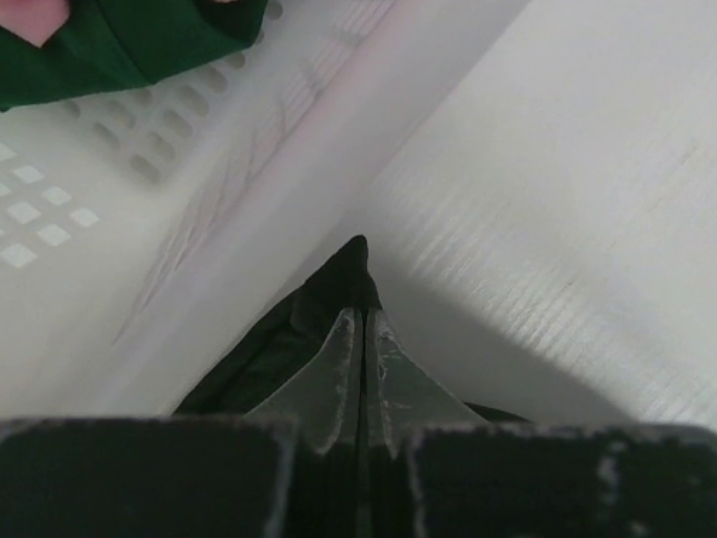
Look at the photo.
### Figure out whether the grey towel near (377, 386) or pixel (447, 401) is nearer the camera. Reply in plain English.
This image doesn't seem to have a grey towel in it.

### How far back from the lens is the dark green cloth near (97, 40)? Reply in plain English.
Along the camera's viewing axis, the dark green cloth near (97, 40) is 16.1 cm out.

